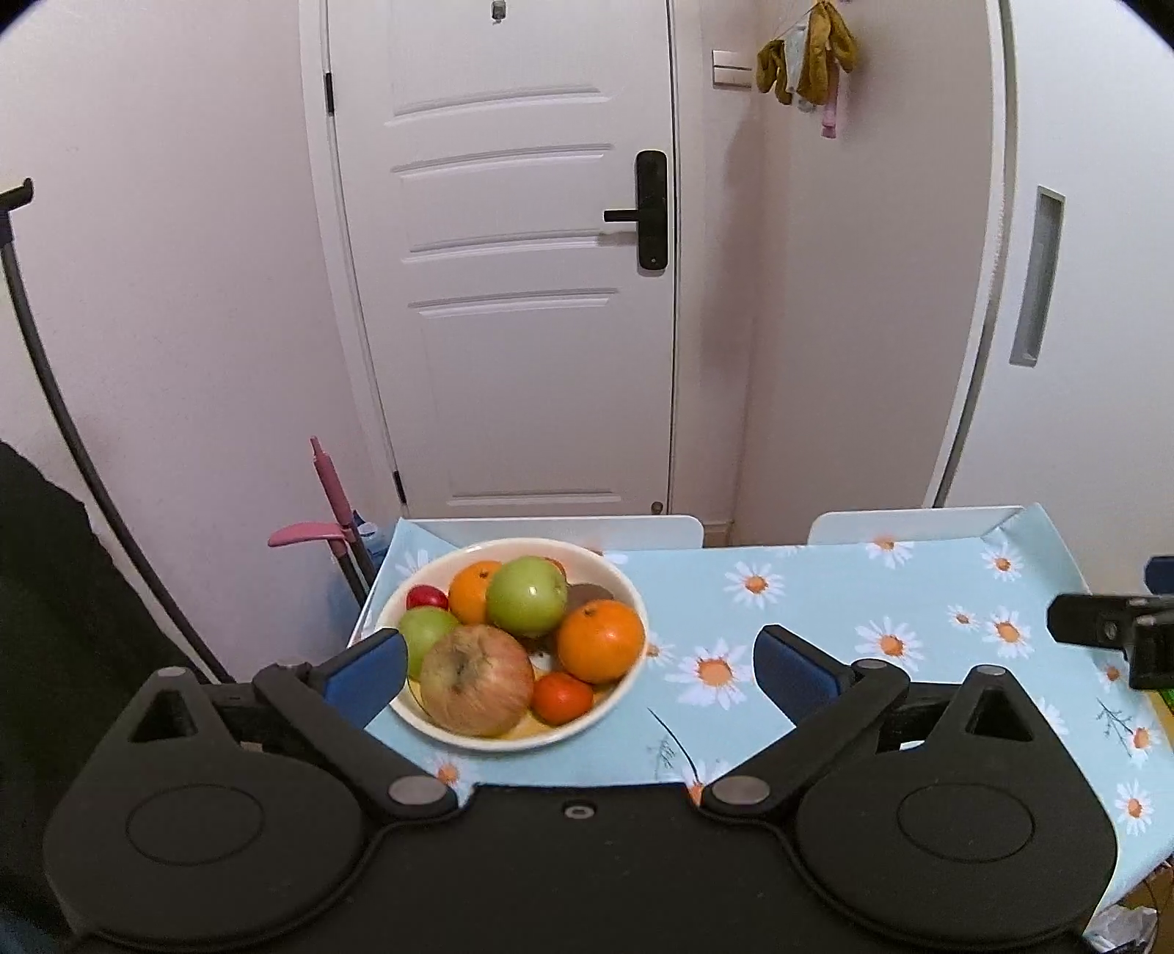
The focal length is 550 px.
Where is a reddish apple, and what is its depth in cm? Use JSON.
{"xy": [478, 678], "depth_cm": 31.0}
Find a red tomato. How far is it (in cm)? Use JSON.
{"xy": [428, 596], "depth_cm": 41.2}
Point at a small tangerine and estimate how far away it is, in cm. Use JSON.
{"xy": [560, 696], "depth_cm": 33.8}
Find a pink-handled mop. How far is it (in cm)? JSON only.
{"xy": [335, 497], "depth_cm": 59.4}
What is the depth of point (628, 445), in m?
1.45
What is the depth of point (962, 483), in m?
0.54
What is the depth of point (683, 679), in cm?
38.8
